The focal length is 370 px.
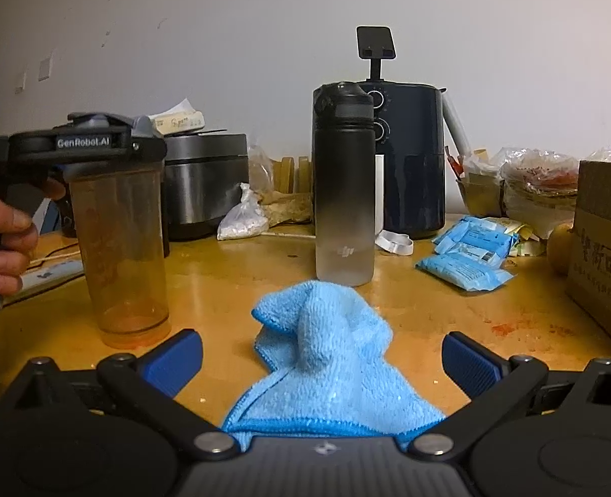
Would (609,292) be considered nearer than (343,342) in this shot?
No

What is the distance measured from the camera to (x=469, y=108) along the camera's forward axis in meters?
0.965

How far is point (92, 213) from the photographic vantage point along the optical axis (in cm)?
27.2

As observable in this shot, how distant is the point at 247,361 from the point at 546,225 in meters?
0.499

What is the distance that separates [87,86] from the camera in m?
1.243

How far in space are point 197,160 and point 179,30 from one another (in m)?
0.771

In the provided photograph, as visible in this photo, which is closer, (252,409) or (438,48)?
(252,409)

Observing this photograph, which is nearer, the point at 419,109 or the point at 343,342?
the point at 343,342

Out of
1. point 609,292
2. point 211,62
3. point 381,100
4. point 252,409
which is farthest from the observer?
point 211,62

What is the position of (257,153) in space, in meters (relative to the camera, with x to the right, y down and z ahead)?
(-0.126, -0.244, 0.944)

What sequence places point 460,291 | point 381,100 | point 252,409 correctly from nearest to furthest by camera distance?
1. point 252,409
2. point 460,291
3. point 381,100

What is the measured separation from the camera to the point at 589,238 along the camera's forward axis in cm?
33.4

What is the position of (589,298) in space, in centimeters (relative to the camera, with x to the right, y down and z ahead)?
(31.2, 5.7, 32.4)

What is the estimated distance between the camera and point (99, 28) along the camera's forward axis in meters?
1.167

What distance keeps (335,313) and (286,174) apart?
90.2 cm

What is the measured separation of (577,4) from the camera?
2.508ft

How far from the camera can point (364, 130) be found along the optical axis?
0.414m

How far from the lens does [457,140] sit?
0.803m

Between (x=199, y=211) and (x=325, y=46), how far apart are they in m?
0.676

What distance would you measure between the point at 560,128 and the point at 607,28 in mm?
433

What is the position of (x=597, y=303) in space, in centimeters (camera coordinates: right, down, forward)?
(30.7, 5.9, 30.5)

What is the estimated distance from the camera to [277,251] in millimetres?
623

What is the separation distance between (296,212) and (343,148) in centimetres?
50.0
